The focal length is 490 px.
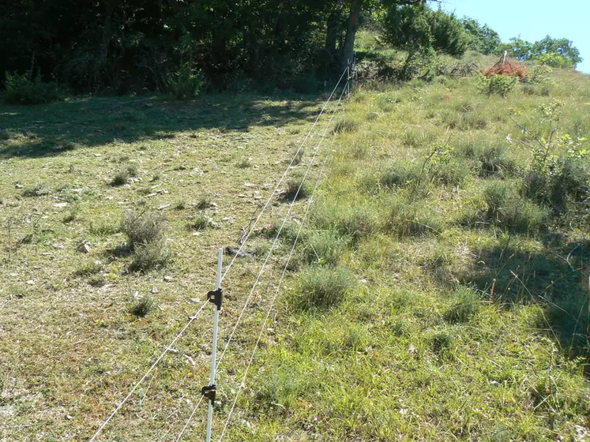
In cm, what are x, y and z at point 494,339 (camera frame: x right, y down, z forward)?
(154, 92, 379)

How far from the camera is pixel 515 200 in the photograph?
230 inches

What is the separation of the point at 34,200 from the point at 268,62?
39.3 ft

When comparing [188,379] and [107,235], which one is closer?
[188,379]

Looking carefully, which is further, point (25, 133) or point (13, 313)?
point (25, 133)

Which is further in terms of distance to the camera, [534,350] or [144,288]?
[144,288]

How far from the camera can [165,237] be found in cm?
531

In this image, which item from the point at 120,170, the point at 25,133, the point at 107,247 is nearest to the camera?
the point at 107,247

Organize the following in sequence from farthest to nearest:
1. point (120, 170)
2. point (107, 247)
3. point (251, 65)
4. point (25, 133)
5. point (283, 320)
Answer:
point (251, 65) → point (25, 133) → point (120, 170) → point (107, 247) → point (283, 320)

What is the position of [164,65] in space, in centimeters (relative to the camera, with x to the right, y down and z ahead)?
(-414, -493, 1564)

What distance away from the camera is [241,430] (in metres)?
3.01

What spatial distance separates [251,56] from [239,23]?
44.5 inches

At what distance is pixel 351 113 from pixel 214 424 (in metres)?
9.15

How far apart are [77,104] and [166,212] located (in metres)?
8.33

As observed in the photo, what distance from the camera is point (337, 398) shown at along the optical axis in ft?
10.5

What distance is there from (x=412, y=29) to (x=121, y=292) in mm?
17922

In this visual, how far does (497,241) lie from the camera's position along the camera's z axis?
526 centimetres

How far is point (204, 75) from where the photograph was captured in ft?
49.9

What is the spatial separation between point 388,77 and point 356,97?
420 cm

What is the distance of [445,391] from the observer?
331 cm

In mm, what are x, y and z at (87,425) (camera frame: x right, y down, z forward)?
(-1256, 1234, 2975)

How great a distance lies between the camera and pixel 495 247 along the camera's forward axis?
518 centimetres

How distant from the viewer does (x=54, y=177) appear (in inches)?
288
